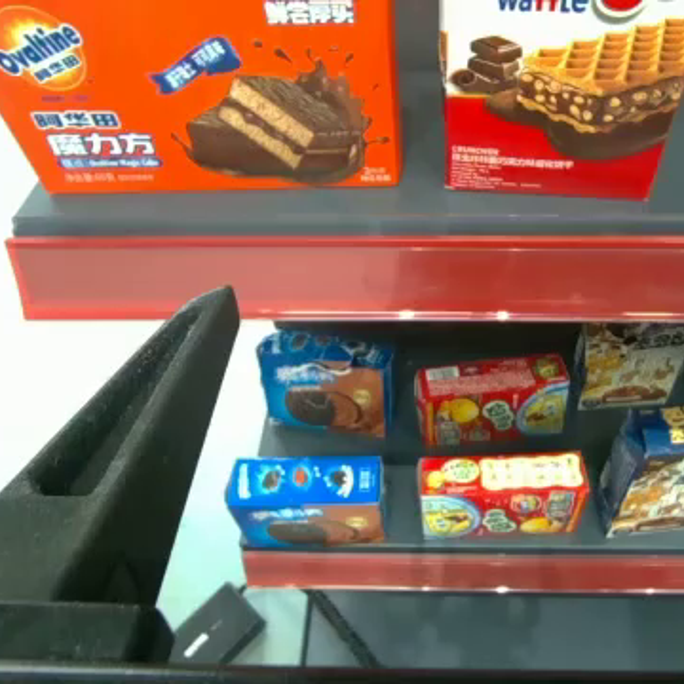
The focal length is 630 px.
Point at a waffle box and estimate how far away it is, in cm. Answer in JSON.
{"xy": [567, 69], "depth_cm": 24.2}
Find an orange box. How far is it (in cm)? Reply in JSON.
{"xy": [173, 94], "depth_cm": 25.7}
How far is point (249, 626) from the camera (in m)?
0.90
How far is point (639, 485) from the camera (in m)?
0.51
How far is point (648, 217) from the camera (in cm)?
27.9
